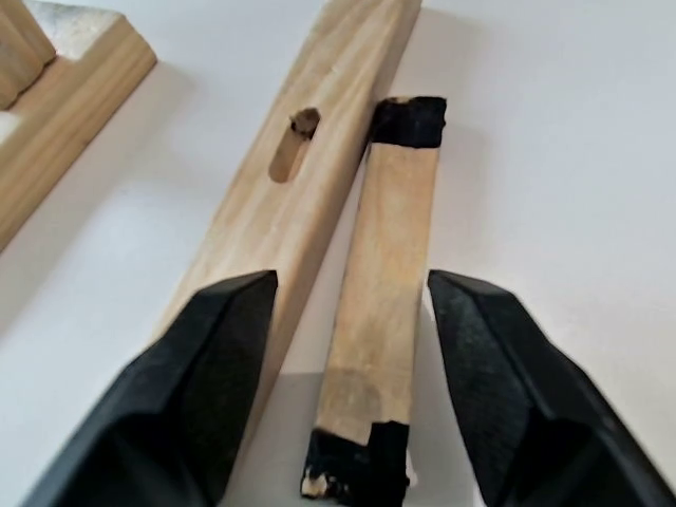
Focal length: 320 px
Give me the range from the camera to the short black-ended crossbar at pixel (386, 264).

The estimated depth of the short black-ended crossbar at pixel (386, 264) from the camera is 10.2 cm.

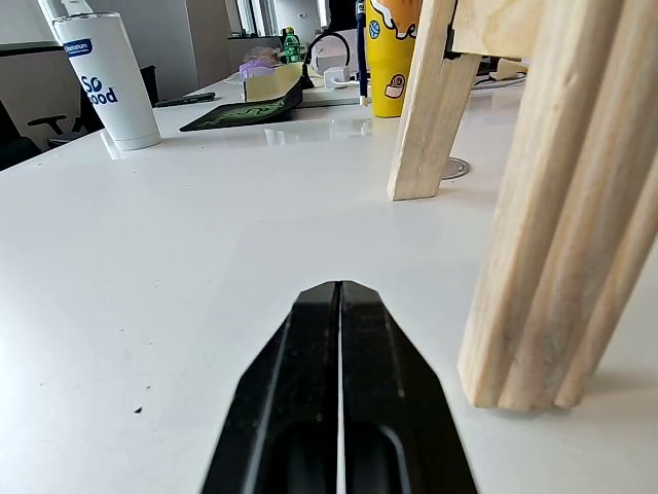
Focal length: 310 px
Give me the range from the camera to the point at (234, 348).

The estimated depth of the point at (234, 348) from the camera is 14.0 cm.

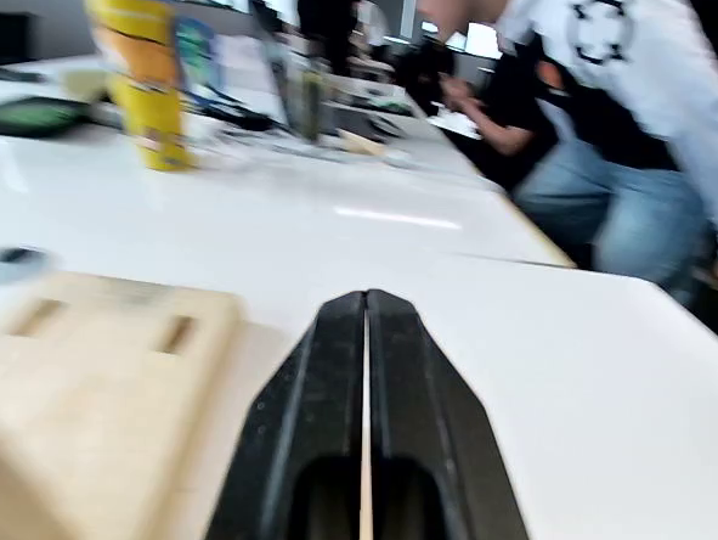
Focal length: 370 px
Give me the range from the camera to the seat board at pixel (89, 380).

The estimated depth of the seat board at pixel (89, 380) from the camera is 19.4 cm.

